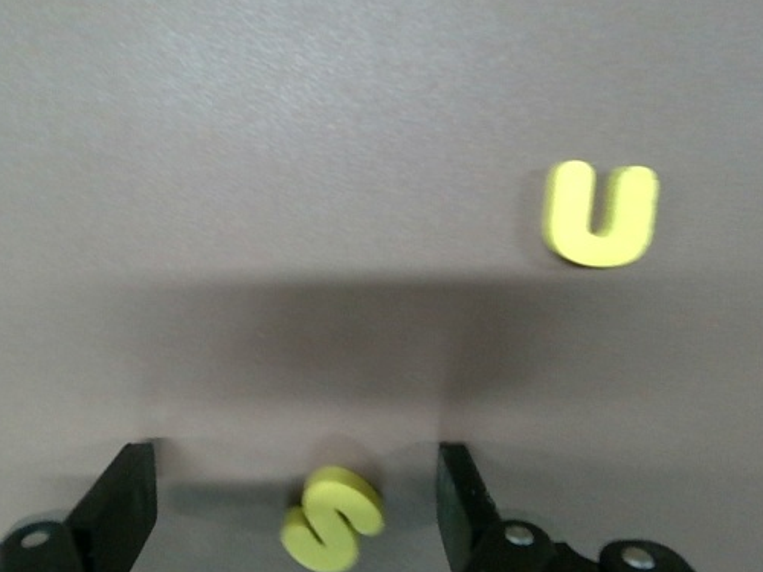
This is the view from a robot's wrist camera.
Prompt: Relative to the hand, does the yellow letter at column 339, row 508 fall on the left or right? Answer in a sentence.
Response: Aligning the TCP with the yellow letter at column 339, row 508 requires a shift to the right.

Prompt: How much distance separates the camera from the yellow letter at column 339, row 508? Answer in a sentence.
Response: From where the picture was taken, the yellow letter at column 339, row 508 is about 14.5 centimeters away.

